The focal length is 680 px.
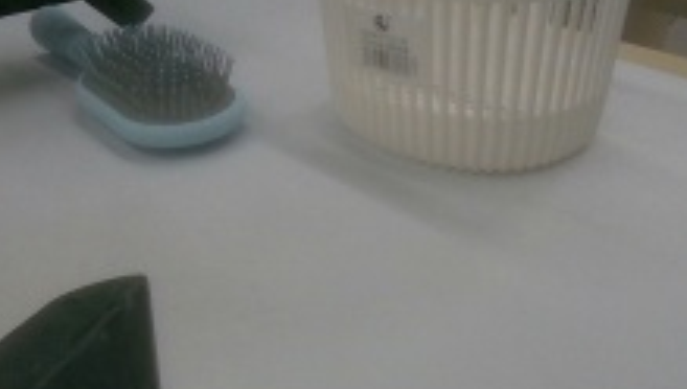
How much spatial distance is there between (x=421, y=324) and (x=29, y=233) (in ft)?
0.574

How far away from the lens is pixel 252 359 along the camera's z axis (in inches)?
9.00

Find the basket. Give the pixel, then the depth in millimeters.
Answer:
(475, 32), 293 millimeters

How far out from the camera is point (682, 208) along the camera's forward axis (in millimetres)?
298

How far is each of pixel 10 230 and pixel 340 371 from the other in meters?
0.168

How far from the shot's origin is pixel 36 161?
35.4 centimetres

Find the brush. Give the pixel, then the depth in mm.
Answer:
(149, 86), 369 mm

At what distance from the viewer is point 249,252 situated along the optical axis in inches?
11.11

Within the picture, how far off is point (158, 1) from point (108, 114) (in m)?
0.239

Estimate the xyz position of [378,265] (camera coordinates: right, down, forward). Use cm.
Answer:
(1.4, 2.9, 27.1)

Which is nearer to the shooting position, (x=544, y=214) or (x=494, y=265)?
(x=494, y=265)

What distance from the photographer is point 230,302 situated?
0.255m

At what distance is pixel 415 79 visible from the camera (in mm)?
310

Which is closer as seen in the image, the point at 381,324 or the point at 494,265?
the point at 381,324

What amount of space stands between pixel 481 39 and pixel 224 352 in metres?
0.168

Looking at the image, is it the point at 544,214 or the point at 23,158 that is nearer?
the point at 544,214

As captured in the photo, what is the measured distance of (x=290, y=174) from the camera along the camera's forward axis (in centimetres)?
33.5

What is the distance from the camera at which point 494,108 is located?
1.015ft

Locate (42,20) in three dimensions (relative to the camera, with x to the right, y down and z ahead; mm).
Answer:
(-197, -113, 473)
